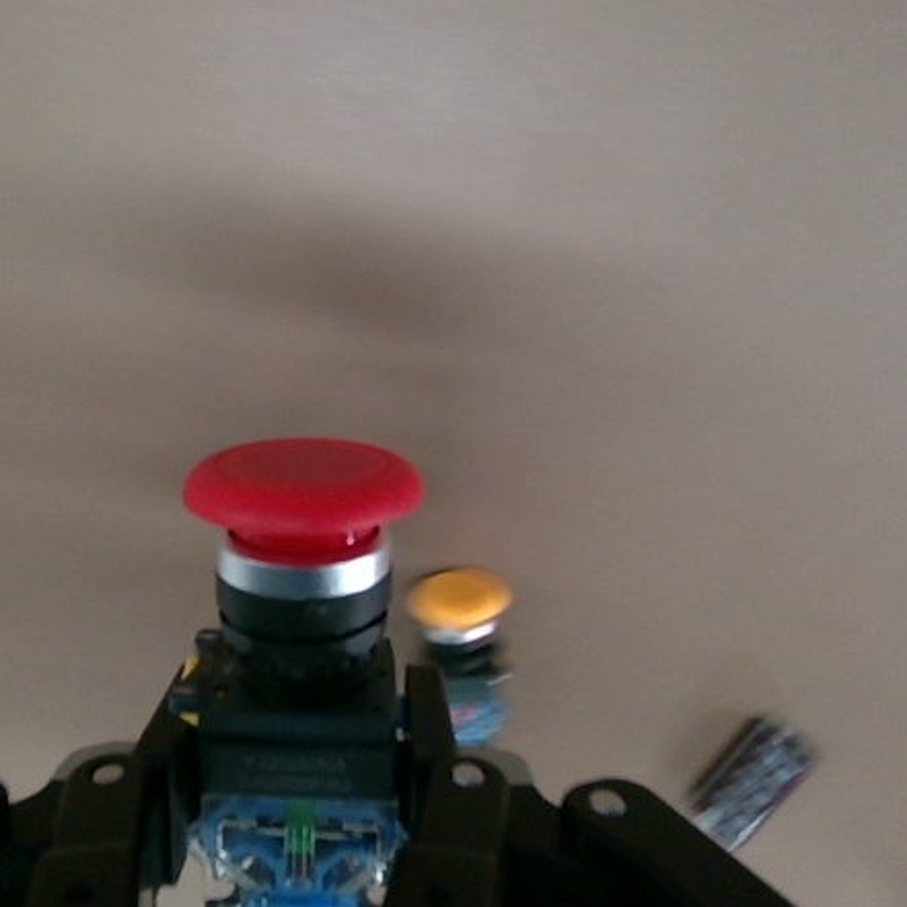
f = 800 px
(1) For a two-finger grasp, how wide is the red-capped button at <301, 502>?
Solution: 4.1 cm
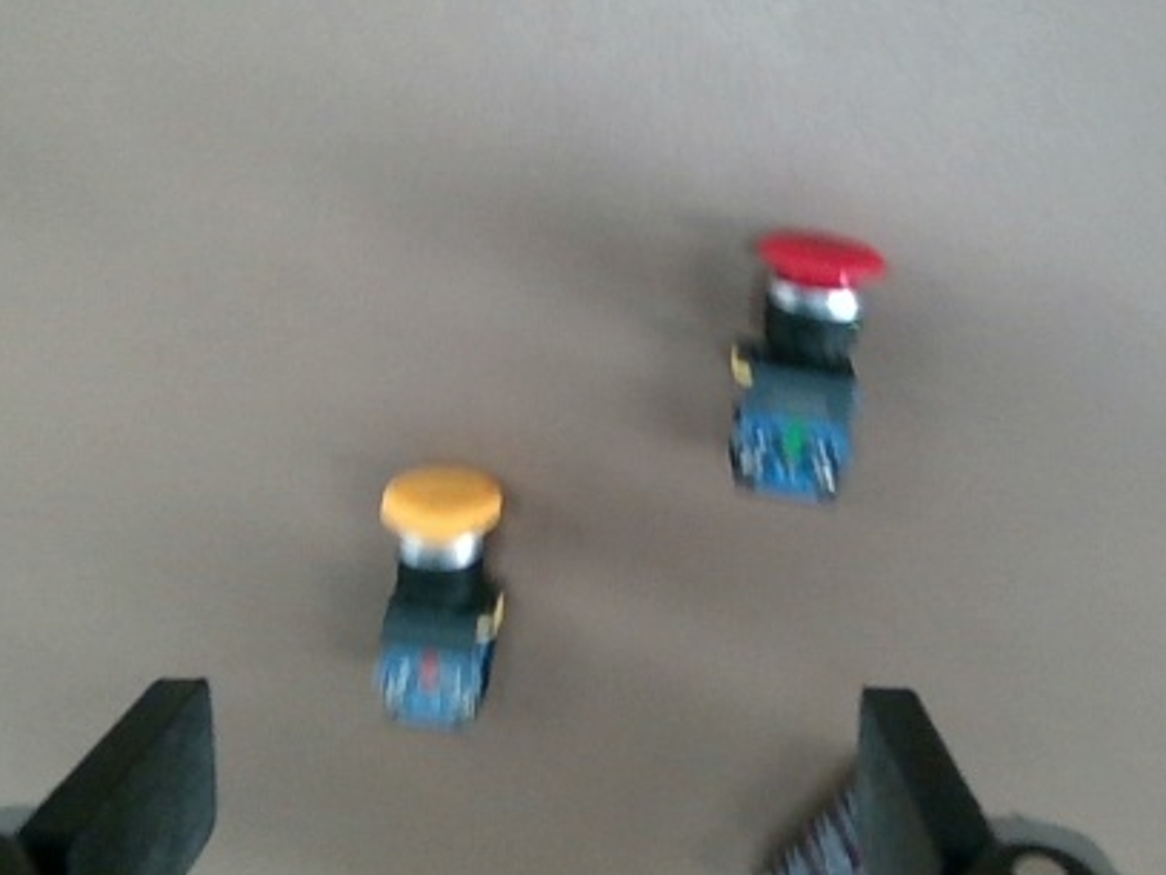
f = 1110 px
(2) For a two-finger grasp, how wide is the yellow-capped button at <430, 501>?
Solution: 3.9 cm
